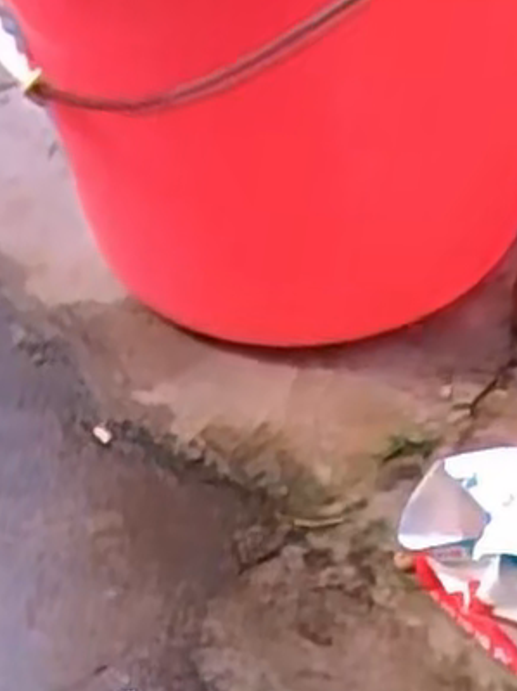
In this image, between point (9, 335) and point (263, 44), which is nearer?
point (263, 44)

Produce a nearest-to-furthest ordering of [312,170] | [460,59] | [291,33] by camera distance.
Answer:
[291,33] < [460,59] < [312,170]

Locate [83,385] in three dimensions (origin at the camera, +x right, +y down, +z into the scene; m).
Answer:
(-0.104, 0.024, 0.725)

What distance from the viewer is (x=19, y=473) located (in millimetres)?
683

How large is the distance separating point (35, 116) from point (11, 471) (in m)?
0.33

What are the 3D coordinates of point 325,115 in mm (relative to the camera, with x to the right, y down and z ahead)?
(32, -111, 598)

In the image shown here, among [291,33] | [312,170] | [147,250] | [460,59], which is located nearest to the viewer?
[291,33]

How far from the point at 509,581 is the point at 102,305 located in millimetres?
349

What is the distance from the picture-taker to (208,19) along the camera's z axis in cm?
53.9

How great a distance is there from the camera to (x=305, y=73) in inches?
22.03

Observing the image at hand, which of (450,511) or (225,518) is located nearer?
(450,511)

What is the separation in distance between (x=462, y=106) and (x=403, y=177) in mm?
54

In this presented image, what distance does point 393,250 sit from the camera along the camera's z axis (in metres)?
0.73

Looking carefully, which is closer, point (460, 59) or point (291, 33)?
point (291, 33)

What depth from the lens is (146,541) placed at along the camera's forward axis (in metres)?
0.64

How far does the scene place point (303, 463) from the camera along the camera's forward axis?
2.235ft

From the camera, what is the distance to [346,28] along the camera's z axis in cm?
52.1

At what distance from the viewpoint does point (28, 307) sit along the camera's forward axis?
0.78 m

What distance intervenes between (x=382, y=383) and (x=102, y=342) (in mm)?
173

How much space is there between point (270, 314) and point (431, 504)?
10.52 inches

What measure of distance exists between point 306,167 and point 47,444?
21.4 centimetres

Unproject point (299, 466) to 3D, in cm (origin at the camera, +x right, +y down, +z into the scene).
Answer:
(2.2, 6.7, 67.9)

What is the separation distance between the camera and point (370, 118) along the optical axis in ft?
1.99
